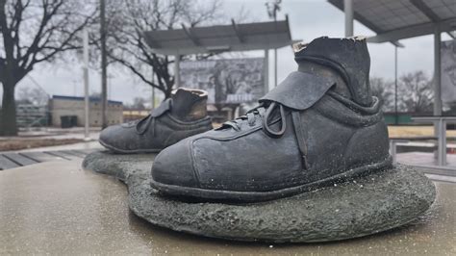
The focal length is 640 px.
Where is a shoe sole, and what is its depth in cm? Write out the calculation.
Pixel: (272, 192)
Endpoints: (153, 187), (390, 166)
Apparent size = √((390 − 153)² + (187 − 166)²) = 238 px
True size ≈ 30.3 cm
Distance from the camera = focal length × true size / apparent size = 640 × 30.3 / 238 = 81.5 cm
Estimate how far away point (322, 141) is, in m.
0.856
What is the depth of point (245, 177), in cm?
82.0
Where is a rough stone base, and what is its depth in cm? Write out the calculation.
Pixel: (285, 213)
Endpoints: (83, 166), (423, 210)
Apparent size = √((423 − 83)² + (210 − 166)²) = 343 px
True size ≈ 42.9 cm
Distance from the camera = focal length × true size / apparent size = 640 × 42.9 / 343 = 80.0 cm
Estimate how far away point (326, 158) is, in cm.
85.8
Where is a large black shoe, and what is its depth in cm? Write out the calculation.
Pixel: (289, 134)
Endpoints: (164, 192), (369, 93)
Apparent size = √((369 − 164)² + (192 − 93)²) = 228 px
True size ≈ 30.3 cm
Distance from the camera = focal length × true size / apparent size = 640 × 30.3 / 228 = 85.1 cm
